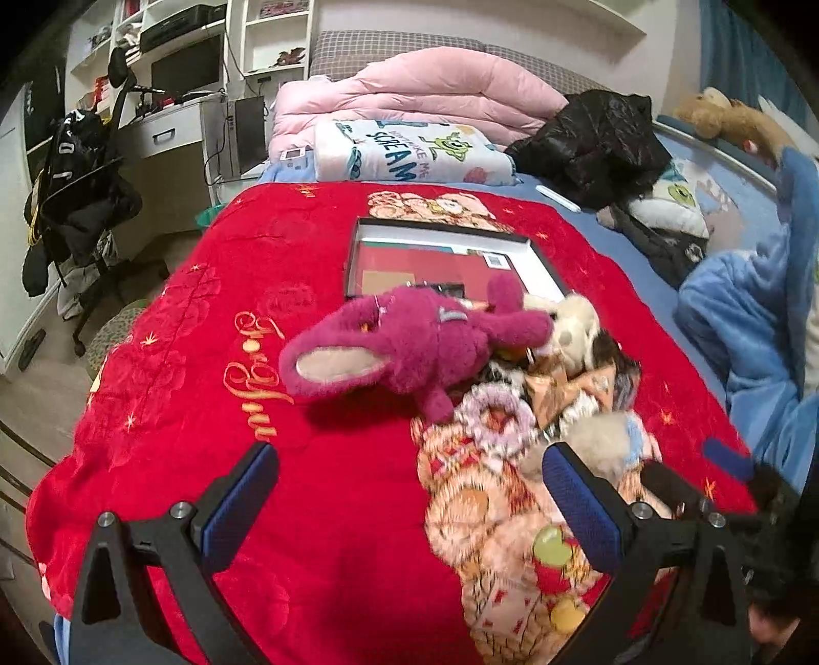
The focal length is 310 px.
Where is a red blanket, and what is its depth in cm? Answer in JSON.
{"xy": [333, 578], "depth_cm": 17.6}
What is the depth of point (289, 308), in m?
0.361
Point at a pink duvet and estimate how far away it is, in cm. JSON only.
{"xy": [459, 86], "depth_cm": 83.8}
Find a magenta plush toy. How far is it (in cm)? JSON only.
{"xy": [422, 342], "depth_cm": 23.7}
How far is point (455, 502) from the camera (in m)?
0.224
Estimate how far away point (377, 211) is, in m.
0.576
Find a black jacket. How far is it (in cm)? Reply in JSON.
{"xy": [598, 151], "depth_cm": 73.4}
